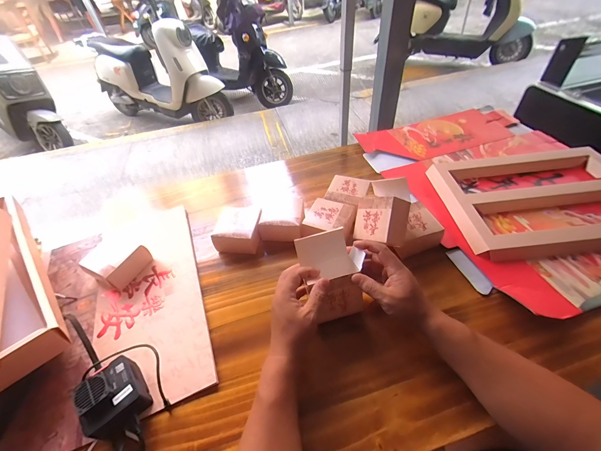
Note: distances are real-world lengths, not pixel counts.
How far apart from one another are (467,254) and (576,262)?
0.589ft

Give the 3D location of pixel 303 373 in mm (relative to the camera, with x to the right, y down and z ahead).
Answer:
(4, 225, 420)

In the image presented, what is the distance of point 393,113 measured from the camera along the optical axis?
47.09 inches

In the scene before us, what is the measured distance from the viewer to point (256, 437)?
0.318m

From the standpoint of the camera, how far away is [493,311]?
0.458m

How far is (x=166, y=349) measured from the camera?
0.460 metres

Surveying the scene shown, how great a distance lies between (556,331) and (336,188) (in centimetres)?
44.7

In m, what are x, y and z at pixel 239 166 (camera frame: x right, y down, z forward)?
(-0.499, -0.480, 2.236)

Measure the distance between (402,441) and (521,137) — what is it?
819 mm

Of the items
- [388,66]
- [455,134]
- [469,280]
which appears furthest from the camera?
[388,66]

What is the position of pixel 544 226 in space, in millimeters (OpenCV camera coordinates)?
(497, 1, 560)

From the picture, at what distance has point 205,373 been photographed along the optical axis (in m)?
0.428

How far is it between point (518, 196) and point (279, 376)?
60.7cm

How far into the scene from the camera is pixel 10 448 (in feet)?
1.289

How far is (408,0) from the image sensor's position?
0.915 m

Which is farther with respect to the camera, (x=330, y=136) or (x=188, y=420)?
(x=330, y=136)

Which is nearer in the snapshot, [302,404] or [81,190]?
[302,404]

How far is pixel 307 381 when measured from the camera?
414mm

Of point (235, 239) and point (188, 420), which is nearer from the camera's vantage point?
point (188, 420)

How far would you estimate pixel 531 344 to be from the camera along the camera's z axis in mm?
420

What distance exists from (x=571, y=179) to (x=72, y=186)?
115.07 inches

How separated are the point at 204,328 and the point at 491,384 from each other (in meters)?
0.428

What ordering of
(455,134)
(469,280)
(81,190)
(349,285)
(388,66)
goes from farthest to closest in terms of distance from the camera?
1. (81,190)
2. (388,66)
3. (455,134)
4. (469,280)
5. (349,285)
